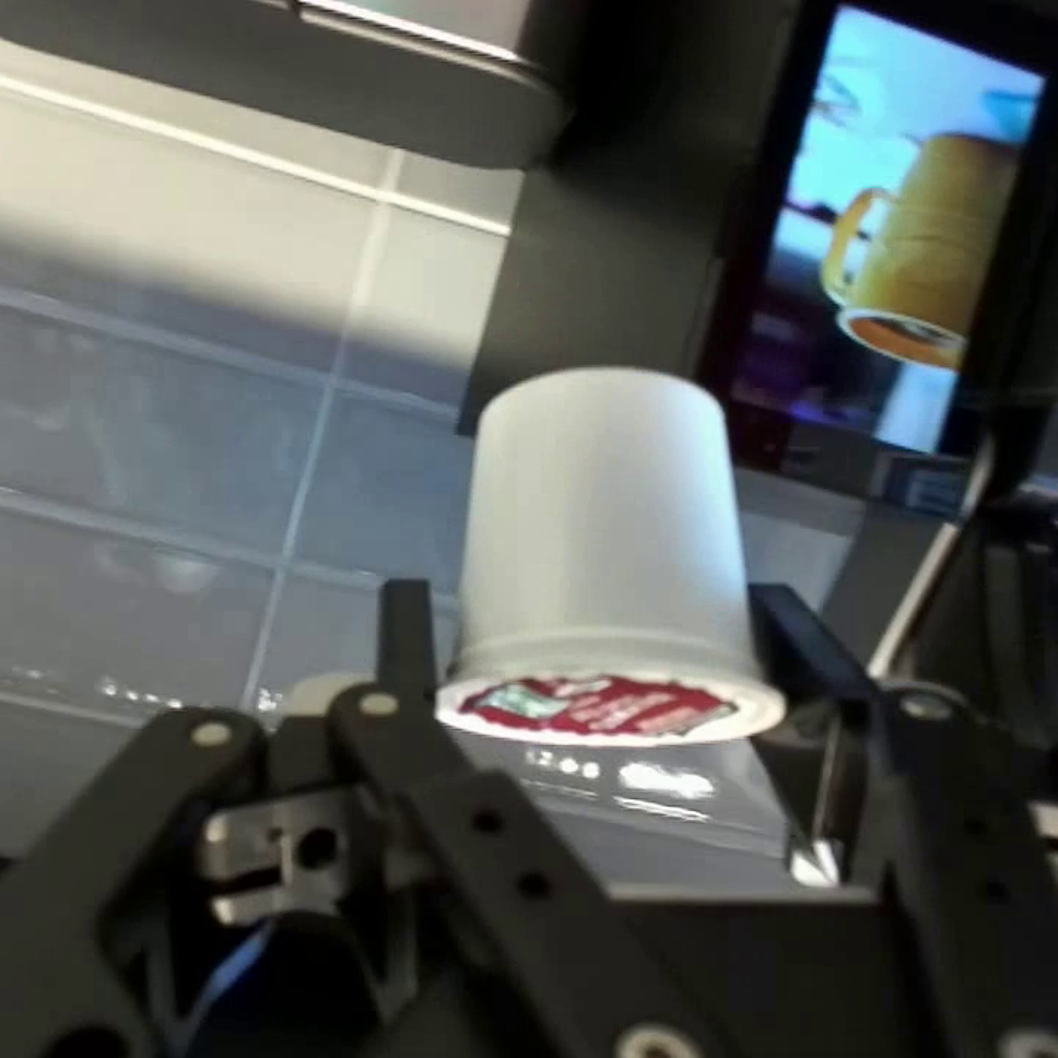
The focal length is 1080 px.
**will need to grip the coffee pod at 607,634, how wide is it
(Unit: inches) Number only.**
1.6

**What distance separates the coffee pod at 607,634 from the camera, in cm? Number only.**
14.6

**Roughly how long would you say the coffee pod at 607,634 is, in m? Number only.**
0.059

